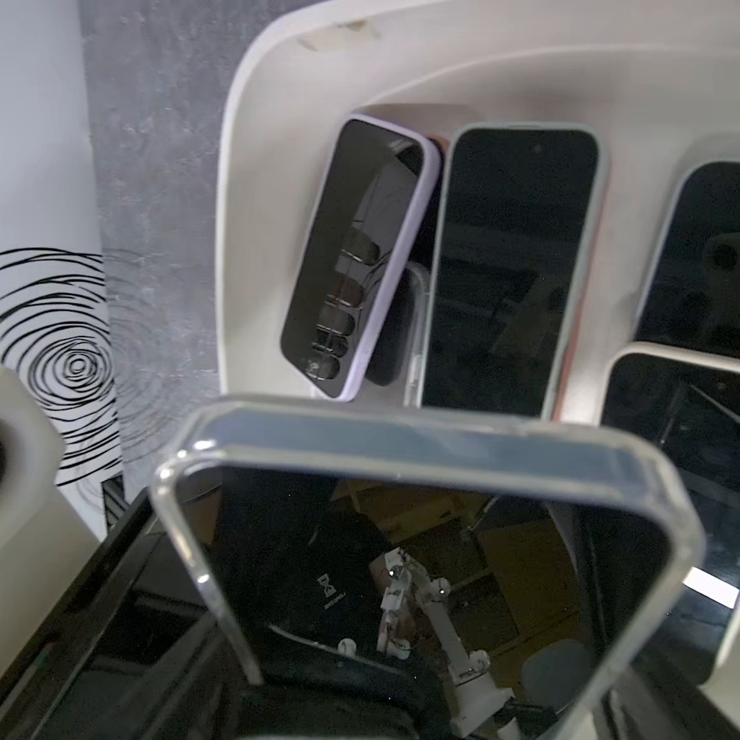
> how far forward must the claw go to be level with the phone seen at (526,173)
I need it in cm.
15.2 cm
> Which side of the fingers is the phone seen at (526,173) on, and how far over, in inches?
1.9 in right
